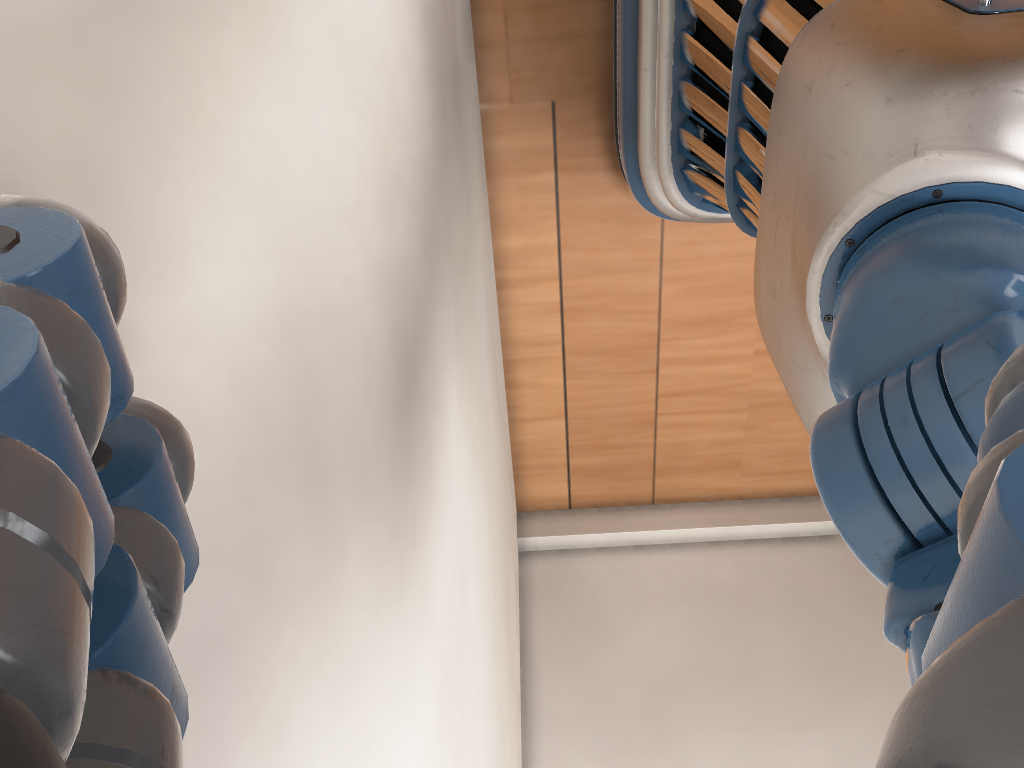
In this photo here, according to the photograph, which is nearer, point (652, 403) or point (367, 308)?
point (367, 308)

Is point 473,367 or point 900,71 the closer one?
point 900,71

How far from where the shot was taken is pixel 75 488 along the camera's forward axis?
0.07m

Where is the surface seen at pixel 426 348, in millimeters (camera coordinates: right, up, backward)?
(-55, 23, -548)

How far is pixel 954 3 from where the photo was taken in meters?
0.57

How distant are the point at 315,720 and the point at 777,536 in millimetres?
1683

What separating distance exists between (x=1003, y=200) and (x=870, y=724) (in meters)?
1.21

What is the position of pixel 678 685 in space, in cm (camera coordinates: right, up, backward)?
(29.7, -53.8, -153.3)

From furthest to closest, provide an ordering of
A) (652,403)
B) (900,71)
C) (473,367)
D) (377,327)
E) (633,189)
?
(652,403)
(633,189)
(473,367)
(900,71)
(377,327)

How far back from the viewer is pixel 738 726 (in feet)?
4.79

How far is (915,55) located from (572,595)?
1346 millimetres

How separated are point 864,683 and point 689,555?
0.41 metres

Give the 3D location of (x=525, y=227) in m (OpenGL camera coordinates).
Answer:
(0.023, 0.270, -1.479)

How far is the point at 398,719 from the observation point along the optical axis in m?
0.38

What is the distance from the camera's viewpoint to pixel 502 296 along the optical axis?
1.56 meters

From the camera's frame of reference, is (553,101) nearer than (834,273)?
No

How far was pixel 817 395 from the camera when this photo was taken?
2.134ft

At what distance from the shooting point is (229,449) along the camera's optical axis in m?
0.20

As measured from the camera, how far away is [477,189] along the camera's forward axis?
1176mm

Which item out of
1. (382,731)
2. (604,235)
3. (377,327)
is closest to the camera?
(382,731)

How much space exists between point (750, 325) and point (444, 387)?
3.563 feet

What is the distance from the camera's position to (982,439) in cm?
10.2

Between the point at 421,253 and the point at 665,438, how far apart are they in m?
1.27
